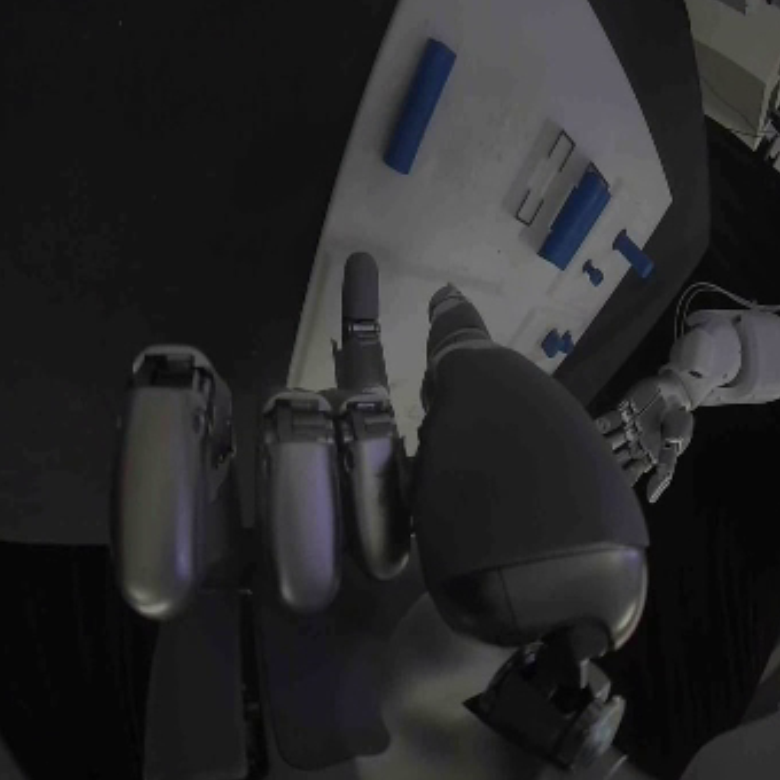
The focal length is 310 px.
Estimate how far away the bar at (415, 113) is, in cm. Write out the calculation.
Real span ≈ 5.1 cm
Opposite edges: (393, 168), (443, 44)
Apparent span = √((443 - 393)² + (168 - 44)²) = 134 px
Distance = focal length · real span / apparent span = 310 · 5.1 / 134 = 11.8 cm
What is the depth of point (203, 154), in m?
0.104
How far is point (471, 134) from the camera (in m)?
0.150
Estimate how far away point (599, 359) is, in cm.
51.7
